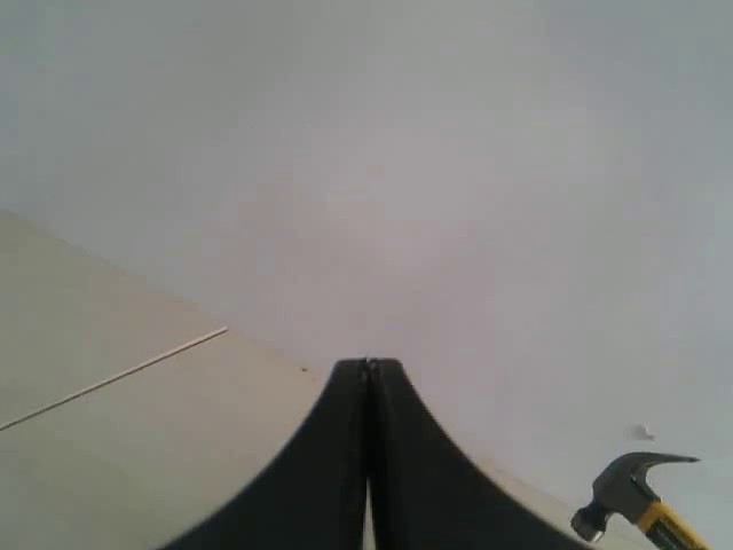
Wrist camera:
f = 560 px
**Question:** Report the depth value at the spot at pixel 506,85. Tell me briefly.
**Answer:** The depth is 60.1 centimeters.

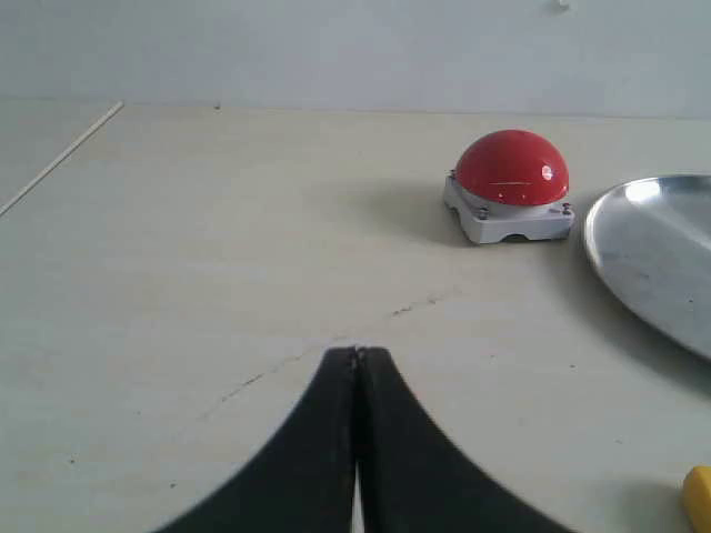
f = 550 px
**Question:** Report the depth value at the spot at pixel 499,405. Tell me briefly.
**Answer:** The depth is 32.4 centimeters.

